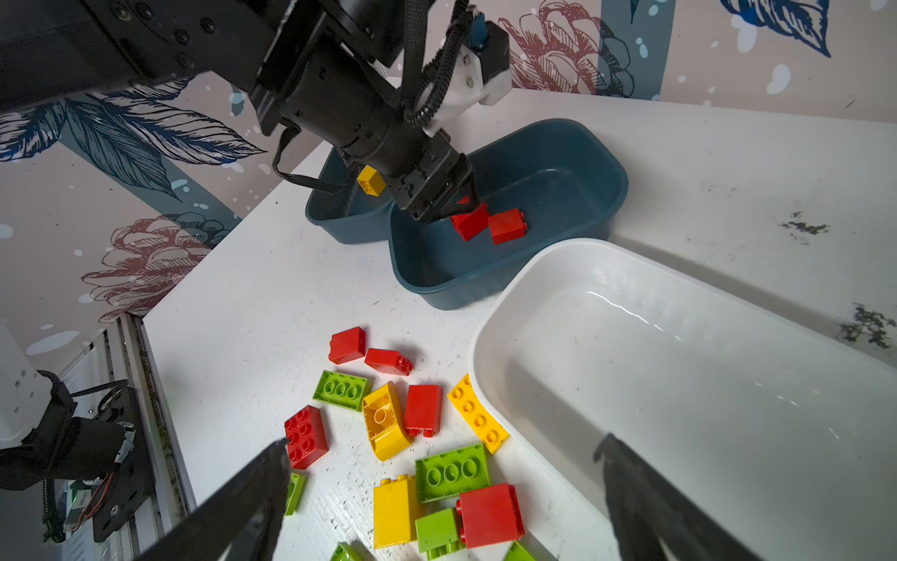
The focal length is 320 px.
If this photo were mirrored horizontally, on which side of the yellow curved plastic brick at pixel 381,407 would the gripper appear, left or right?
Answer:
Left.
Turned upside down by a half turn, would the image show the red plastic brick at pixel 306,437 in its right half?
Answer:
Yes.
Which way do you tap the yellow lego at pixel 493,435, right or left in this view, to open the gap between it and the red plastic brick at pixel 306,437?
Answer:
Right.
